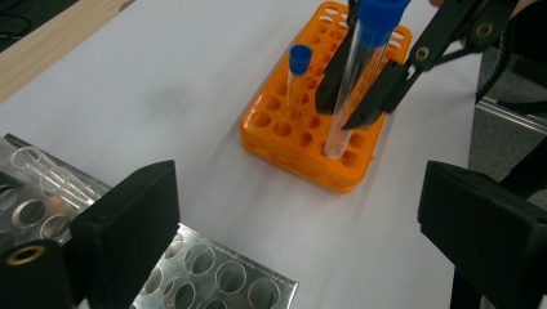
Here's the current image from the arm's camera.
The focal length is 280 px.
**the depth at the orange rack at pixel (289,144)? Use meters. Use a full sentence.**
The estimated depth of the orange rack at pixel (289,144) from the camera is 0.256 m.

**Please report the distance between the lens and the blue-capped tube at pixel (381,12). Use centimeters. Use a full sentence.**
The camera is separated from the blue-capped tube at pixel (381,12) by 9.5 cm.

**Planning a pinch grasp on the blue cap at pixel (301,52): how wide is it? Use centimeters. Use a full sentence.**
The blue cap at pixel (301,52) is roughly 1.4 cm across.

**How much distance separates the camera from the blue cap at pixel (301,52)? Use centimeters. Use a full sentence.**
The distance from the camera to the blue cap at pixel (301,52) is 19.8 cm.

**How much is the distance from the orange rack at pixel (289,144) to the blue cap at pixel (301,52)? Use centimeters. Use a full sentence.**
distance from the orange rack at pixel (289,144) to the blue cap at pixel (301,52) is roughly 8.6 cm

